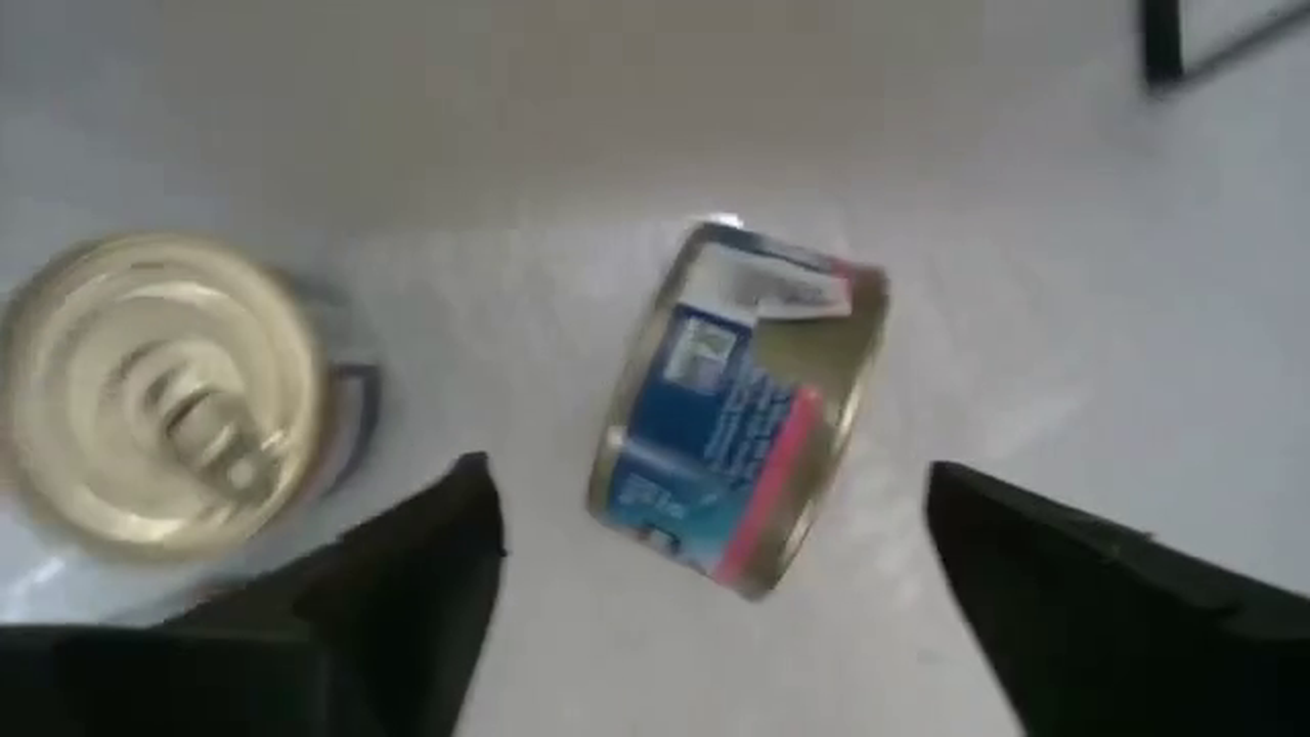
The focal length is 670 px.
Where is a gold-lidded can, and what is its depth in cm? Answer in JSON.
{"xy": [164, 389], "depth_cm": 16.6}
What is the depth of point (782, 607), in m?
0.205
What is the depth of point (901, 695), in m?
0.201
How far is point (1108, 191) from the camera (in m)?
0.207
